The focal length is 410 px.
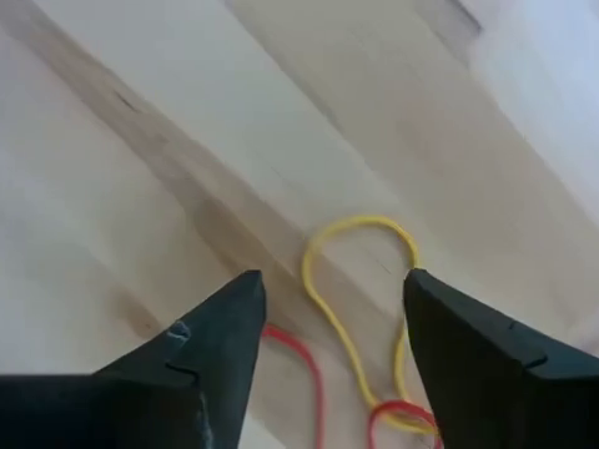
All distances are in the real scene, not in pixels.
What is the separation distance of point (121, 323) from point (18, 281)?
38 mm

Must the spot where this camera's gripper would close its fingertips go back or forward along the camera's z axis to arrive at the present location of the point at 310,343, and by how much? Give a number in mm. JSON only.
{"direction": "forward", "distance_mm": 32}

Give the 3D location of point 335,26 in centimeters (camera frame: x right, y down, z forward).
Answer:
(1.2, -6.5, 13.2)

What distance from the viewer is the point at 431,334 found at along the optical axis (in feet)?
0.292

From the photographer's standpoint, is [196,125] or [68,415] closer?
[68,415]

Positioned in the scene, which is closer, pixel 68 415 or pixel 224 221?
pixel 68 415

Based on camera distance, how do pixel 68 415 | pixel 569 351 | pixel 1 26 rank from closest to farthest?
1. pixel 68 415
2. pixel 569 351
3. pixel 1 26

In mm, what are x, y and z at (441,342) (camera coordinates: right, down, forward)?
(30, 25, 85)

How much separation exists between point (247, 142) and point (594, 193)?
0.119 metres

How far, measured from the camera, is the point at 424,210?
137mm

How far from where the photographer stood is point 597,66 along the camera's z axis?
132 millimetres

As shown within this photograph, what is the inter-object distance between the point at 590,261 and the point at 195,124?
0.468 feet

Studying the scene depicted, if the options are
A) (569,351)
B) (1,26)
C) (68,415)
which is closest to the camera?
(68,415)

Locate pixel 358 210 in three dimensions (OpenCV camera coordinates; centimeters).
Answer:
(2.0, -0.5, 13.7)

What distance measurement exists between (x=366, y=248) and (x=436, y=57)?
0.067m

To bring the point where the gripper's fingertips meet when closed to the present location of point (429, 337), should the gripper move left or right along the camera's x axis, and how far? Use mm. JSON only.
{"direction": "right", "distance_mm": 18}

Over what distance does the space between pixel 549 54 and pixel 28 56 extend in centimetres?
17.2

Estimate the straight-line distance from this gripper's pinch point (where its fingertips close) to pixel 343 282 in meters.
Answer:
0.030

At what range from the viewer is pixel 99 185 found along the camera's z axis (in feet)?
0.447

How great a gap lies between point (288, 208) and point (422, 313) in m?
0.060

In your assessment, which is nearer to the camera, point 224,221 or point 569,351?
point 569,351

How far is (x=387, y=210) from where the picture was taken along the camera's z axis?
5.39 inches

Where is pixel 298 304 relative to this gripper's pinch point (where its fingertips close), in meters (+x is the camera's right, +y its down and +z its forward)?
(-0.011, 0.009, 0.031)

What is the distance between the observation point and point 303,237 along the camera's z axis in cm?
13.8

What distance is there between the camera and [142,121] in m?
0.134

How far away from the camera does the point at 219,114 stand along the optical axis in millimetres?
134

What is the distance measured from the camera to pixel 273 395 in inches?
5.61
